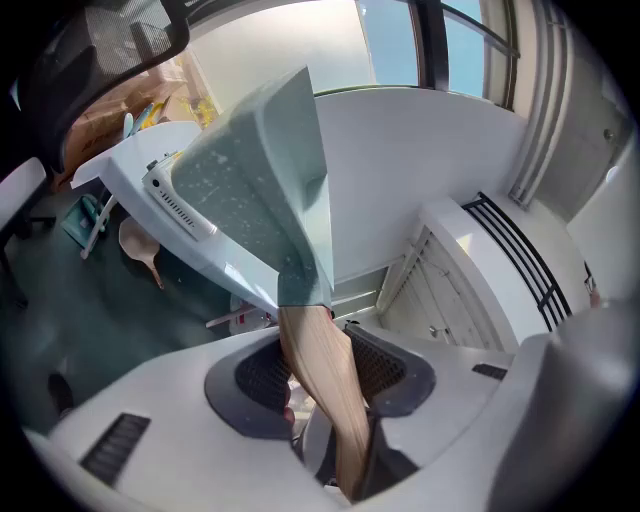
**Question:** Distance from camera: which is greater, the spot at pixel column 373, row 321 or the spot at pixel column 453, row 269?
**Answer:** the spot at pixel column 373, row 321

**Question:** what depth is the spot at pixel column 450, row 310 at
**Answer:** ~1.69 metres

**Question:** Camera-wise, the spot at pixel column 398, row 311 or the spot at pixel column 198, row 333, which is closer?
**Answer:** the spot at pixel column 198, row 333

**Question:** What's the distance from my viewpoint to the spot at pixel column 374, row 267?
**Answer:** ~2.33 metres

